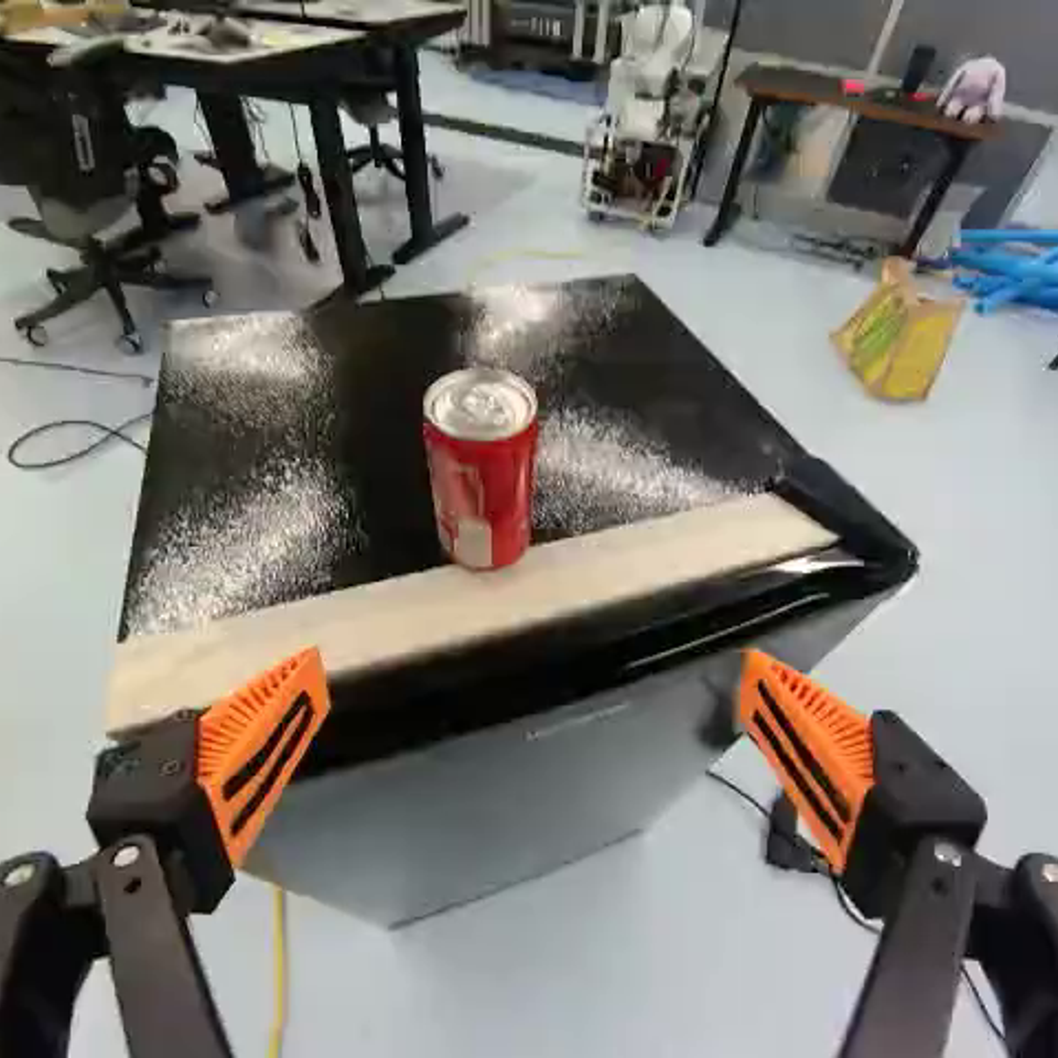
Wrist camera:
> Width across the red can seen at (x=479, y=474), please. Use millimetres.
51
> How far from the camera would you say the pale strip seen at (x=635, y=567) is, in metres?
0.326
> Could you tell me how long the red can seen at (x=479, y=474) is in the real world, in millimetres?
110
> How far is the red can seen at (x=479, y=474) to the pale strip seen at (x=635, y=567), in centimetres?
12.1
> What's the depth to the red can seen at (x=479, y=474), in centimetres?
26.1
